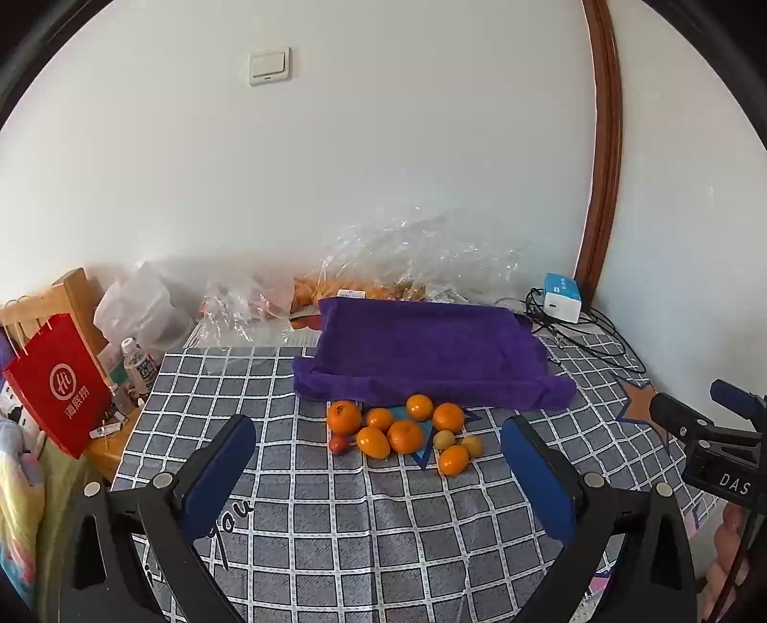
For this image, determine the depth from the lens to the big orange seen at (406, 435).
~31.3 centimeters
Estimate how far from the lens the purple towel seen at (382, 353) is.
~46.4 centimeters
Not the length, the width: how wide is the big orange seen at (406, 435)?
~3.8 centimeters
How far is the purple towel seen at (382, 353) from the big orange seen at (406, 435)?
~17.4 centimeters
